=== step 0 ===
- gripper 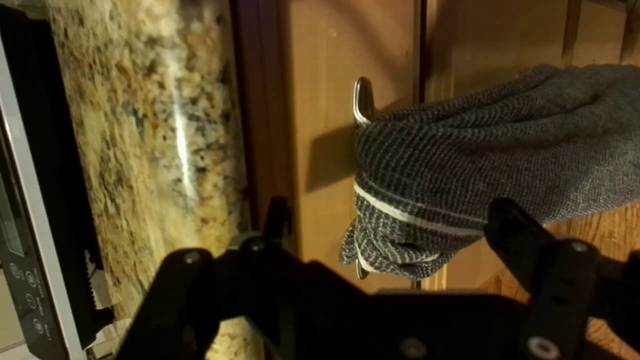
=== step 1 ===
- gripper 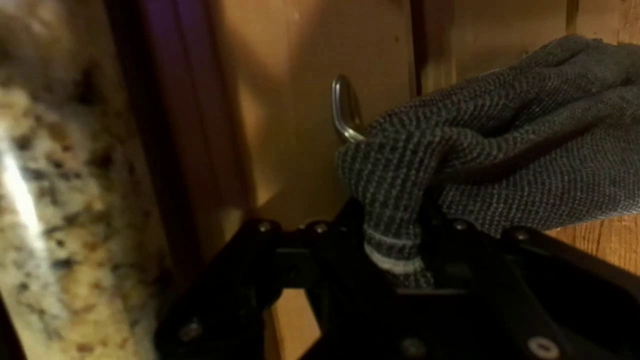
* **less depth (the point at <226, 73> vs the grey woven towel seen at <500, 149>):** the point at <226, 73>
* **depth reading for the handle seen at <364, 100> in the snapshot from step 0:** 0.22 meters
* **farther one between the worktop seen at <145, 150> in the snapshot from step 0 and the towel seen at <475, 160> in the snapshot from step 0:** the towel
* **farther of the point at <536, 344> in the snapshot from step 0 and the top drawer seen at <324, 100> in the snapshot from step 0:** the top drawer seen at <324, 100> in the snapshot from step 0
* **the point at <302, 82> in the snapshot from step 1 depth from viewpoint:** 0.14 meters
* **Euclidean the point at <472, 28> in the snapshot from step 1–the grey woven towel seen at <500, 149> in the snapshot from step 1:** 0.12 meters
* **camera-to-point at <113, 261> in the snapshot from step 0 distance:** 0.27 meters
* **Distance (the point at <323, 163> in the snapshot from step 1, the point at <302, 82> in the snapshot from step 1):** 0.03 meters
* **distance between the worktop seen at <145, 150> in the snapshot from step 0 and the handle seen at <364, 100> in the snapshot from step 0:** 0.12 meters
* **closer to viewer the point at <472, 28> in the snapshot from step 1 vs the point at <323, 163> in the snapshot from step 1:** the point at <323, 163> in the snapshot from step 1
